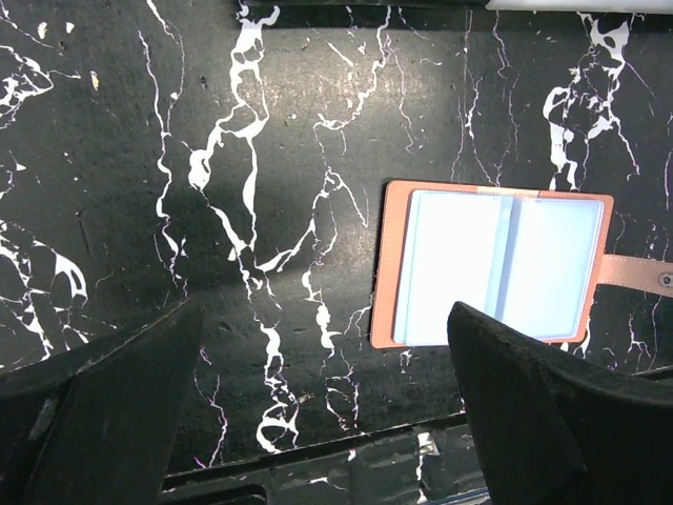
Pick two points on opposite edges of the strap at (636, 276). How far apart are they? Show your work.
True size ≈ 2.0 cm
Edges: (634, 289), (640, 259)
Size in the image = √((640 − 634)² + (289 − 259)²) = 31 px
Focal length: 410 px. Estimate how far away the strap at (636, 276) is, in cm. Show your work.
Distance = focal length × true size ÷ size in the image = 410 × 2.0 ÷ 31 = 26.5 cm
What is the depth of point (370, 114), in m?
0.230
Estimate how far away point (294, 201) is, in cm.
23.2
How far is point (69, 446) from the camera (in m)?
0.074
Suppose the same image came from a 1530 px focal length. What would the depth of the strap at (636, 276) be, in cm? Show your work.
Distance = focal length × true size ÷ size in the image = 1530 × 2.0 ÷ 31 = 98.7 cm
